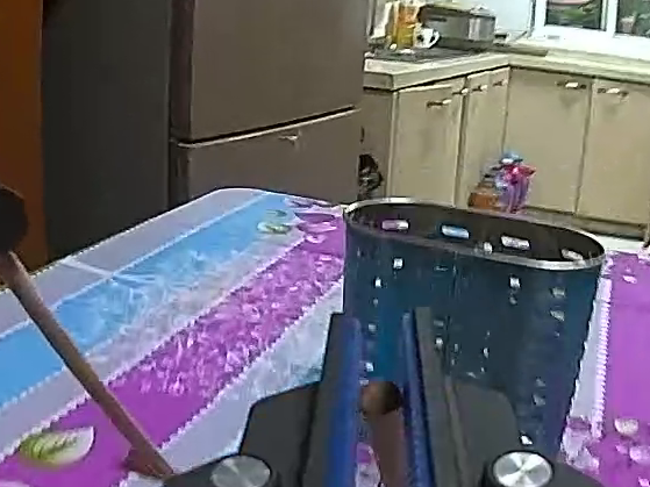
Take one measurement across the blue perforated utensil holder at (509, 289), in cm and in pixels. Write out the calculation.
Actual size ≈ 14.0 cm
Edge pixels: (345, 290), (584, 345)
Apparent size = √((584 - 345)² + (345 - 290)²) = 245 px
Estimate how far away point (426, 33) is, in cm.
321.2
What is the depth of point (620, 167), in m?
3.138
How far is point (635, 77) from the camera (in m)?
3.009
